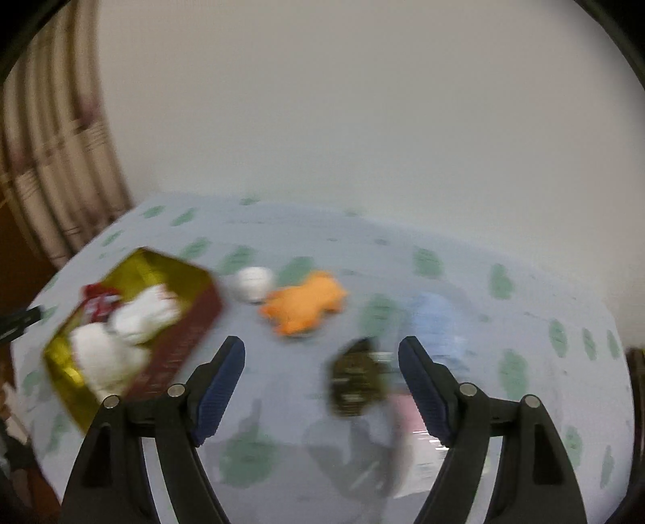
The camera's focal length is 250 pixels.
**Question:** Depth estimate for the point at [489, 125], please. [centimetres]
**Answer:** 23.2 cm

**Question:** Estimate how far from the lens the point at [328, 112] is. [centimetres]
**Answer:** 31.5 cm

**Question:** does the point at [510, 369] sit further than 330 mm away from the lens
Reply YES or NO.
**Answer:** NO

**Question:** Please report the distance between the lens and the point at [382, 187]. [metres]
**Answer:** 0.367 m

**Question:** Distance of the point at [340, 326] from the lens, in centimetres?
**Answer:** 26.1 cm

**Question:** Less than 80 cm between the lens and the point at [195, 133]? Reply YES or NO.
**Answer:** YES

